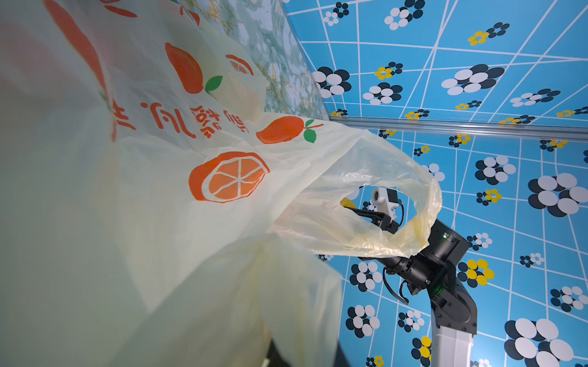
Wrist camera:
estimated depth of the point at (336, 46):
59.5 centimetres
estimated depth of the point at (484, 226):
70.1 centimetres
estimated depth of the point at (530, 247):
64.9 centimetres
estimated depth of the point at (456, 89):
64.0 centimetres
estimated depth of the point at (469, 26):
46.2 centimetres
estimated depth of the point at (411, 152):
84.1 centimetres
